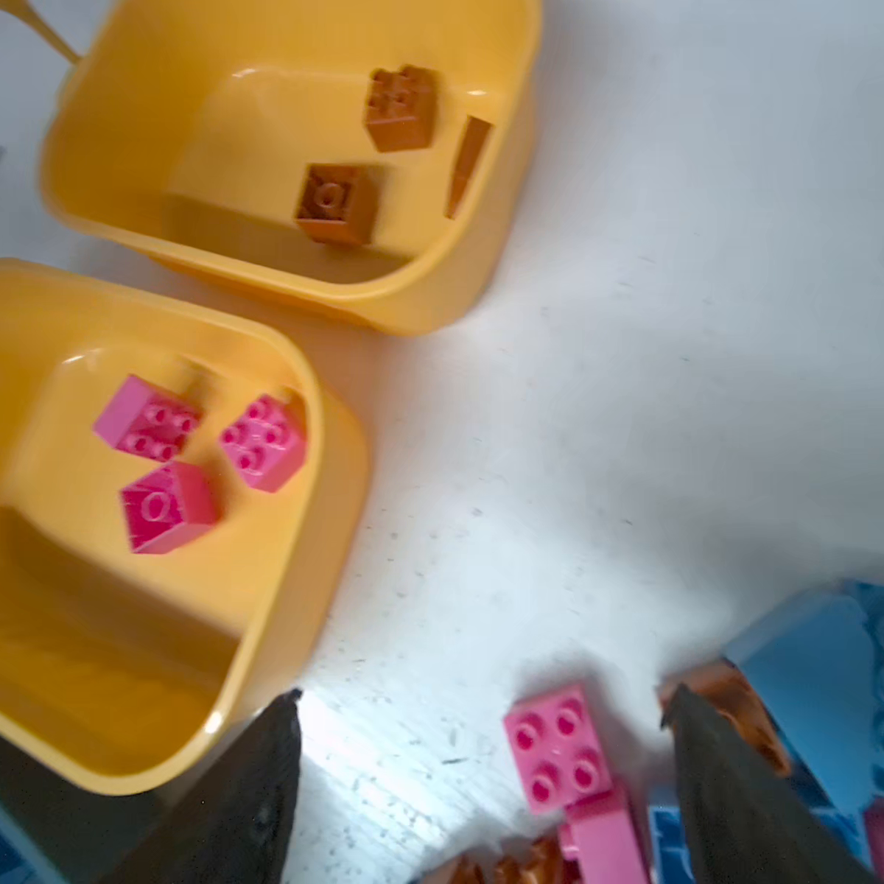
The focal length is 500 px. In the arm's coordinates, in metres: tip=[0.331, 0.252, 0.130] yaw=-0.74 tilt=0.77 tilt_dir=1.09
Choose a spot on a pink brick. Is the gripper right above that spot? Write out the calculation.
Pink brick: pixel (556, 745)
Spot straight below the gripper: (558, 650)
Gap right in the picture ≈ 0.001 m
Gap up in the picture ≈ -0.028 m
Picture right, in the arm's axes = (cos(yaw), sin(yaw)) = (cos(-0.74), sin(-0.74)) = (0.738, -0.674)
Picture up, in the arm's axes = (-sin(yaw), cos(yaw)) = (0.674, 0.738)
Move = gap right × picture right + gap up × picture up = 0.001 × (0.738, -0.674) + (-0.028) × (0.674, 0.738) = (-0.018, -0.021) m
Goal = tip + move = (0.331, 0.252) + (-0.018, -0.021) = (0.313, 0.231) m
Length of the move = √((-0.018)² + (-0.021)²) = 0.028 m
Lined up (within 0.02 m)? 0.028 ≥ 0.02, so no
